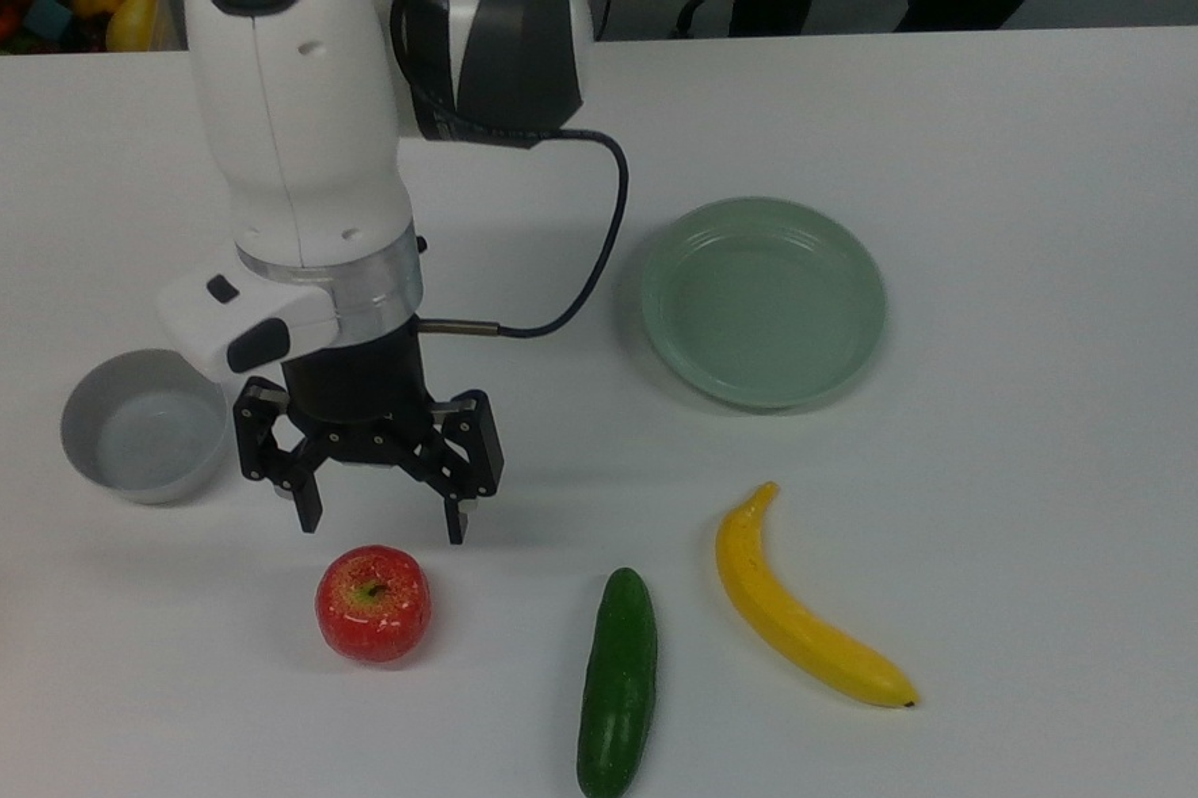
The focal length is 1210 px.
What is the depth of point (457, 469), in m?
0.704
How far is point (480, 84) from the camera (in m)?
0.578
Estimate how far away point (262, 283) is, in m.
0.569
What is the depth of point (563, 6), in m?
0.571
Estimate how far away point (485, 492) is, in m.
0.690
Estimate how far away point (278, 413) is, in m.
0.682
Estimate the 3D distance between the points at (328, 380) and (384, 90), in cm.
15.3
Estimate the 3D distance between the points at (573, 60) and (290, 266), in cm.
16.9
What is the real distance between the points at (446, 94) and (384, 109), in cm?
6.0
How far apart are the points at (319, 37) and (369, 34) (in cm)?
2.7
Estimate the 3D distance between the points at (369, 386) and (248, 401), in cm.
9.0
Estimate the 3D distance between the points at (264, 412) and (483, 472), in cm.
12.8
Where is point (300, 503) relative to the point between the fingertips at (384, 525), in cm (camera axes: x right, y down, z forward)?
-4.7, -1.4, -2.0
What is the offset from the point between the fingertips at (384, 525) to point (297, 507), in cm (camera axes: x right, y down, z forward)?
-4.9, -1.1, -1.7
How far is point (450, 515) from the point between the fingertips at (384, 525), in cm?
5.4
